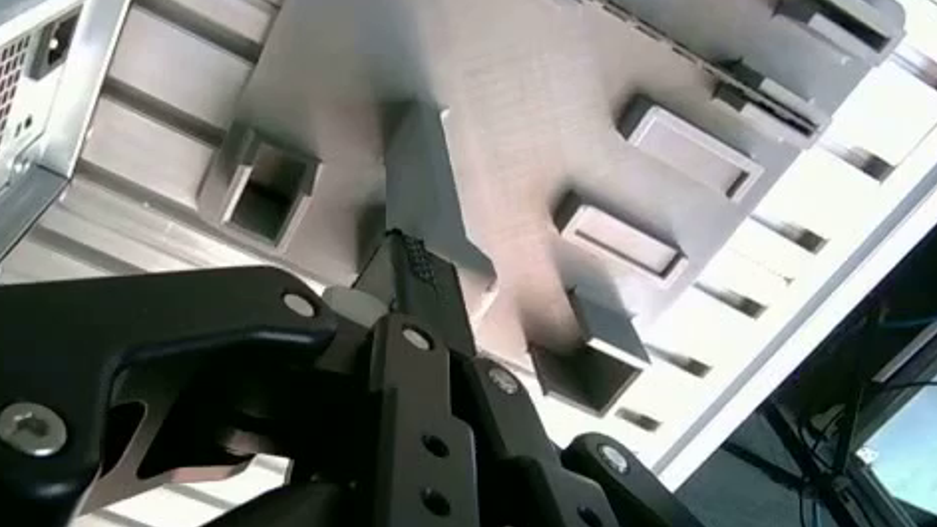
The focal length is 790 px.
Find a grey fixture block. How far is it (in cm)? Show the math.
Location: (653, 130)
Edges: (626, 113), (751, 186)
Apparent size = sqrt((751 - 626)^2 + (186 - 113)^2) = 145 px
Actual size: about 6.1 cm
Depth = focal length * actual size / apparent size = 790 * 6.1 / 145 = 33.2 cm
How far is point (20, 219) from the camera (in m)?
0.30
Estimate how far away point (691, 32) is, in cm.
30.4
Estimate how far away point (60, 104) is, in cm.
31.8
